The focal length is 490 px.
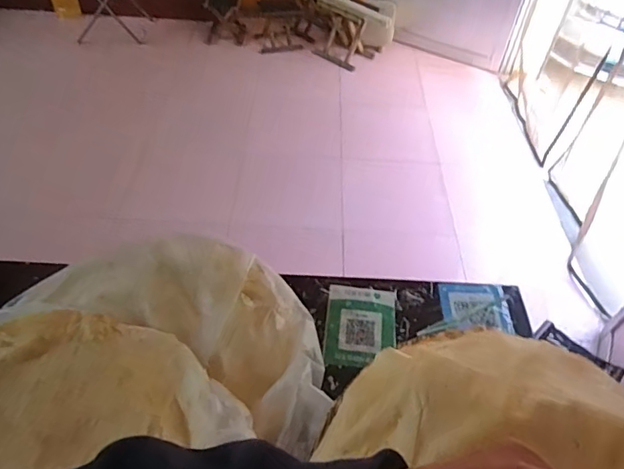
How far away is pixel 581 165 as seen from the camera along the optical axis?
217.1cm

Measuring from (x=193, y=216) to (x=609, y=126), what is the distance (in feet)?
6.20

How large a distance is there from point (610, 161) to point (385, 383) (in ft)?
6.05

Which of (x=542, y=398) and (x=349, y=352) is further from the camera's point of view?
(x=349, y=352)

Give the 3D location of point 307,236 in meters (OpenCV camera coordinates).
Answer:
(-0.019, 0.010, 2.099)

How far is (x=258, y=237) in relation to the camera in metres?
2.12

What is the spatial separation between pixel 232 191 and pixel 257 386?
1.73 m

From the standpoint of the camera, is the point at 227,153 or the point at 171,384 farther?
the point at 227,153

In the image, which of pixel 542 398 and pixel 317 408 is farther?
pixel 317 408

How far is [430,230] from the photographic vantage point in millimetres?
2273

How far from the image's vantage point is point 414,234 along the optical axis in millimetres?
2234

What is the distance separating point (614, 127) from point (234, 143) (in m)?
1.71

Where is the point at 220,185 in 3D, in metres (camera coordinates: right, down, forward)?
(-0.452, -0.240, 2.428)

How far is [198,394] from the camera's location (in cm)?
71.8

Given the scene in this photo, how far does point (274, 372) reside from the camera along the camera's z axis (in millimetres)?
796

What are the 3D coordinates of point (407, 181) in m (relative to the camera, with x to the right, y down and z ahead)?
(0.477, -0.266, 2.455)

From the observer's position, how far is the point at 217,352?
827mm

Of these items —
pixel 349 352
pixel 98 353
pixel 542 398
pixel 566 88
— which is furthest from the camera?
pixel 566 88

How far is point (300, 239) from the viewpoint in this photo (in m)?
2.09

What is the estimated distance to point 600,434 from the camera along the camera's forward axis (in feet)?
1.93

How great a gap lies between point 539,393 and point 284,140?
6.528 ft

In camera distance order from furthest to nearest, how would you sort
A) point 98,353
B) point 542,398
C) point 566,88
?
point 566,88 > point 98,353 > point 542,398

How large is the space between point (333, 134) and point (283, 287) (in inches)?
65.19
